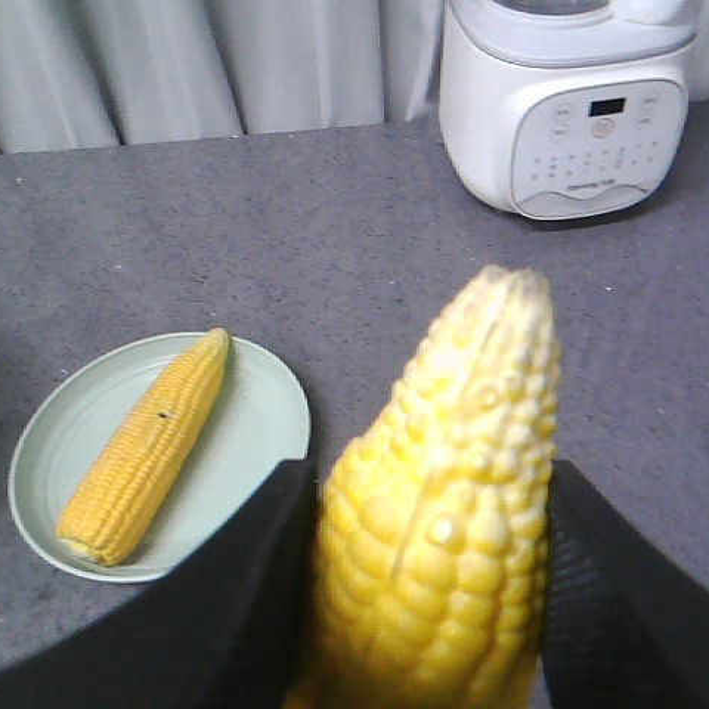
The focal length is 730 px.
In the real world, how wide is the corn cob at 108,516? 48 mm.
Can you estimate how long the corn cob at 108,516 is? 183 mm.
Can you tell me which is farther away, the white appliance at 564,92 or the corn cob at 108,516? The white appliance.
